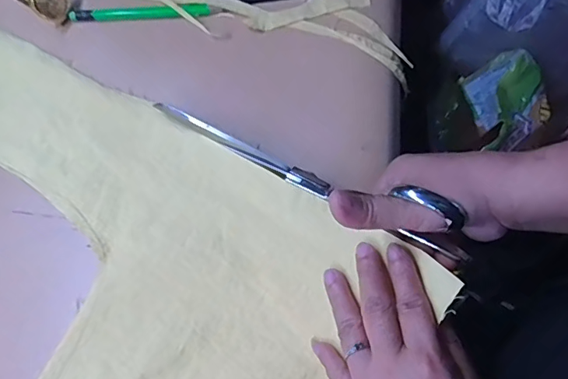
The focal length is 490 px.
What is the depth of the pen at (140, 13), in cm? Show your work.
Edges: (67, 16), (213, 10)
Physical size parallel to the image plane ≈ 11.3 cm
Size in the image = √((213 − 67)² + (16 − 10)²) = 146 px
Depth = focal length × physical size / size in the image = 490 × 11.3 / 146 = 37.9 cm
